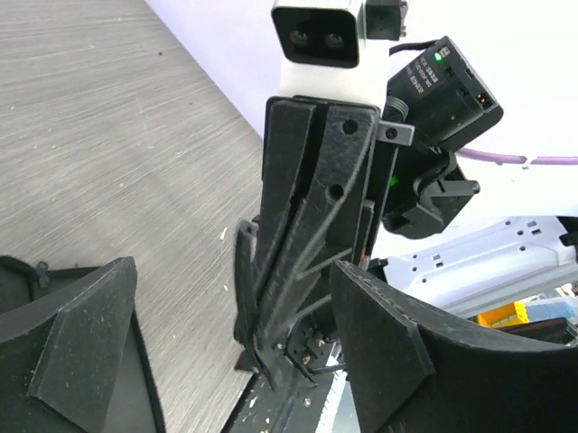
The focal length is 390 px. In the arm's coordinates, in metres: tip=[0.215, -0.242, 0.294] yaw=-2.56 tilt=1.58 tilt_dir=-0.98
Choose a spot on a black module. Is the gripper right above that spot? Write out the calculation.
Black module: at (442, 86)
Going straight down, the gripper lands at: (29, 419)
Offset right in the picture ≈ 0.102 m
Offset up in the picture ≈ 0.127 m
Picture right, in the arm's axes = (cos(yaw), sin(yaw)) = (cos(-2.56), sin(-2.56)) = (-0.836, -0.549)
Picture up, in the arm's axes = (-sin(yaw), cos(yaw)) = (0.549, -0.836)
Move = offset right × picture right + offset up × picture up = 0.102 × (-0.836, -0.549) + 0.127 × (0.549, -0.836) = (-0.016, -0.162) m
Target = tip + move = (0.215, -0.242) + (-0.016, -0.162) = (0.199, -0.404) m
Distance to move = √((-0.016)² + (-0.162)²) = 0.163 m
Lined up (within 0.02 m)? 0.163 ≥ 0.02, so no
